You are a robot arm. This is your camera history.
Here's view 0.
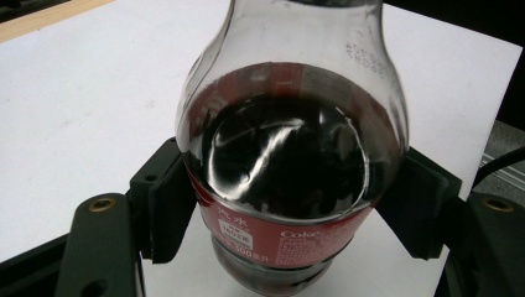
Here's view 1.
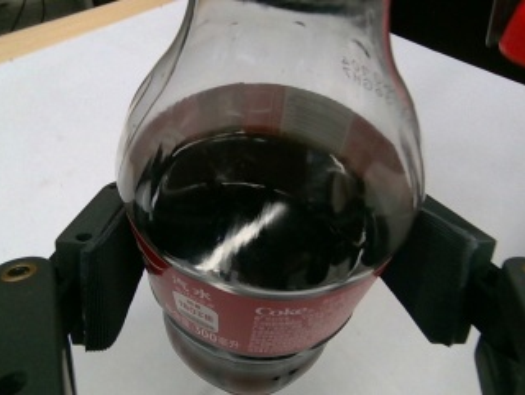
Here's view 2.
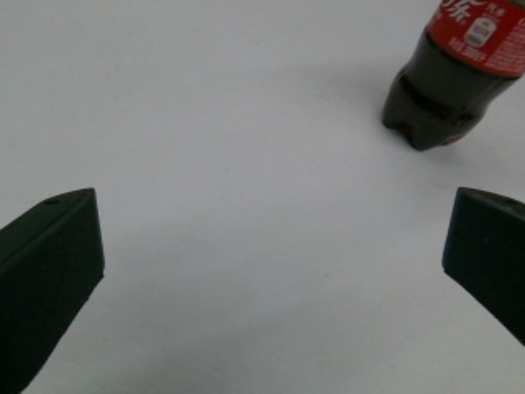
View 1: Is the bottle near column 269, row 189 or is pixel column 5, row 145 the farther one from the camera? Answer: Comparing pixel column 5, row 145 and the bottle near column 269, row 189, the more distant object is pixel column 5, row 145.
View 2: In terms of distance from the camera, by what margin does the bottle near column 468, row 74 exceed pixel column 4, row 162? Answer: The range offset of the bottle near column 468, row 74 beyond pixel column 4, row 162 is 28 mm.
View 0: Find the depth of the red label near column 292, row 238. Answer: The estimated depth of the red label near column 292, row 238 from the camera is 71 mm.
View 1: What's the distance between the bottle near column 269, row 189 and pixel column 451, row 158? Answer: A straight line from the bottle near column 269, row 189 to pixel column 451, row 158 would be 323 mm long.
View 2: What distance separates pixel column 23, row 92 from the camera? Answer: The depth at pixel column 23, row 92 is 204 mm.
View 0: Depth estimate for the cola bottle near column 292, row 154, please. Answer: The range from the camera to the cola bottle near column 292, row 154 is 67 mm.
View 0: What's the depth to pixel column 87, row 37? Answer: The depth of pixel column 87, row 37 is 337 mm.
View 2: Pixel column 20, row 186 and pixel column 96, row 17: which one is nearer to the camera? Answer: In the depth comparison of pixel column 20, row 186 and pixel column 96, row 17, the closer one is pixel column 20, row 186.
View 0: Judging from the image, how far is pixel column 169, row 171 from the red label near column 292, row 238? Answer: Measured in 3D, the distance from pixel column 169, row 171 to the red label near column 292, row 238 is 40 mm.
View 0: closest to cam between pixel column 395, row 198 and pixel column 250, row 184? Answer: Between pixel column 395, row 198 and pixel column 250, row 184, the one closer to the camera is pixel column 250, row 184.
